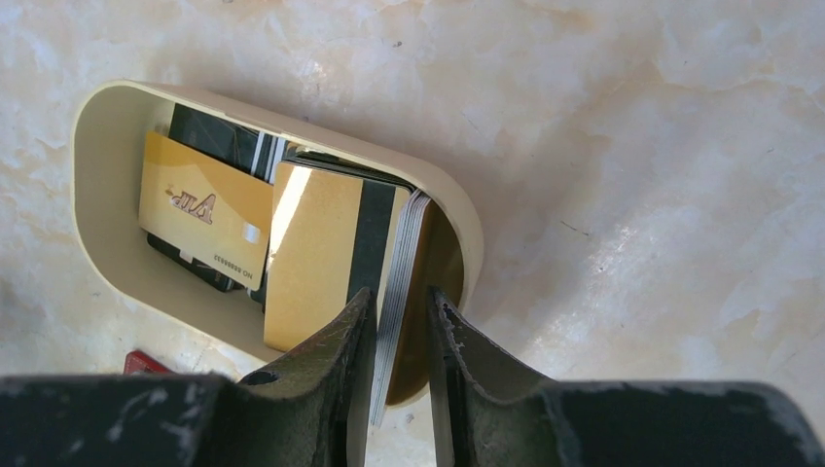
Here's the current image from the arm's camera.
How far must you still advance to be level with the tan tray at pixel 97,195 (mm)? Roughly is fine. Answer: 66
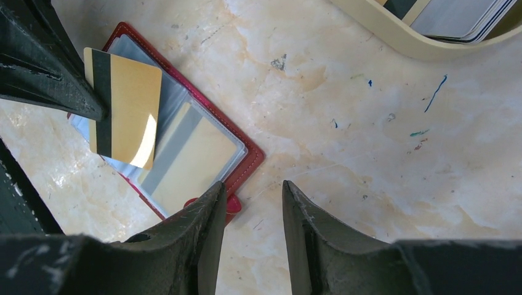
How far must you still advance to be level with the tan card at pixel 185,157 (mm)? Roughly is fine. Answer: 47
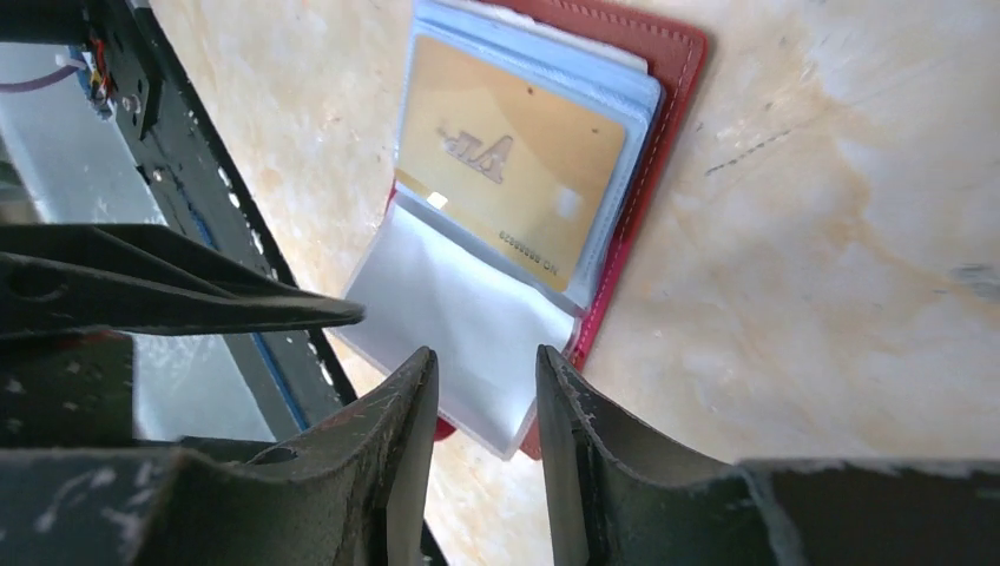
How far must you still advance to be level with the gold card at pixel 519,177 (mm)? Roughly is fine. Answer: 47
